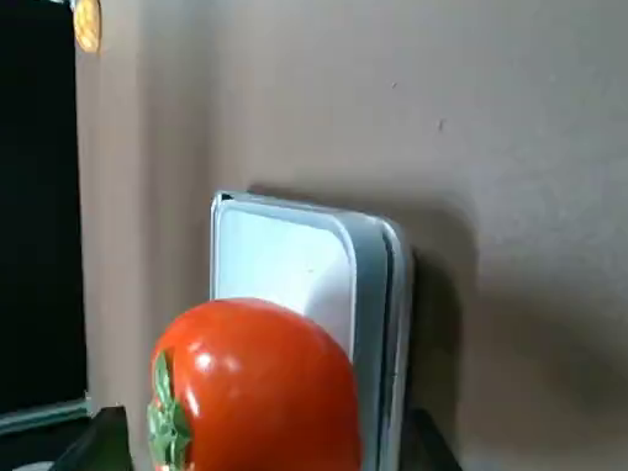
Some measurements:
Give me the depth of the spot at pixel (75, 77). Report lengths in centimetres.
112.2 centimetres
Give me the depth of the spot at pixel (561, 204). Report lengths in centimetres.
14.6 centimetres
Give me the depth of the spot at pixel (511, 57). Report lengths in centimetres.
15.8 centimetres
Give me the depth of the spot at pixel (552, 184). Report lengths in centimetres.
14.8 centimetres
Give me the depth of the spot at pixel (189, 144). Report lengths in centimetres.
44.2 centimetres
Give me the depth of the spot at pixel (388, 269). Report lengths in centimetres.
17.7 centimetres
